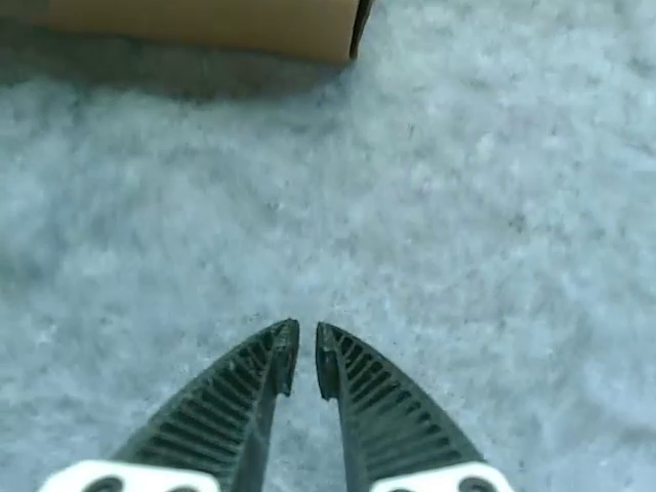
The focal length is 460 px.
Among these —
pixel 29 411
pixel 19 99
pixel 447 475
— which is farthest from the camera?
pixel 19 99

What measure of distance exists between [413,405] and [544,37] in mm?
161

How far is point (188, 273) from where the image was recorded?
5.78 inches

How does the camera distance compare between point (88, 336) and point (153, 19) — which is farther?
point (153, 19)

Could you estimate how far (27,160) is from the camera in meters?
0.153

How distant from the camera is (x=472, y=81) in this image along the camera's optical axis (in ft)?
0.575

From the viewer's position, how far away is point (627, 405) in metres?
0.146

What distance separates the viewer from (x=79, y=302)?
14.2 cm

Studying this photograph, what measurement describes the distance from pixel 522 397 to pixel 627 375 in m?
0.036

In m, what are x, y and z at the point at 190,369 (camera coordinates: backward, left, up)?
(-0.139, 0.045, -0.037)

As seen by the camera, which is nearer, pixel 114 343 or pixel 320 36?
pixel 114 343

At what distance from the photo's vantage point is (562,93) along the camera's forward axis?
0.177 meters

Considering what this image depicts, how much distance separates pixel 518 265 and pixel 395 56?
9.0 centimetres

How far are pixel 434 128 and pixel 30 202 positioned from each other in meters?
0.138

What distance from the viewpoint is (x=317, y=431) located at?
137mm

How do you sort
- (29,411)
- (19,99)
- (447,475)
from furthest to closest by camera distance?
(19,99), (29,411), (447,475)

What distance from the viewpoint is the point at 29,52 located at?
165 mm

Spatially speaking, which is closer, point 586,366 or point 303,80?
point 586,366

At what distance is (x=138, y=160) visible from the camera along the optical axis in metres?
0.156

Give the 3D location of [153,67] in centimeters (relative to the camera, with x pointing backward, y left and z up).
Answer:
(-16.7, 6.7, 6.4)

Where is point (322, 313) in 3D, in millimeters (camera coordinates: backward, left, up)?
(-147, 6, -21)

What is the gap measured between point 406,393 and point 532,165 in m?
0.107

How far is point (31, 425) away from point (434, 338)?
121mm
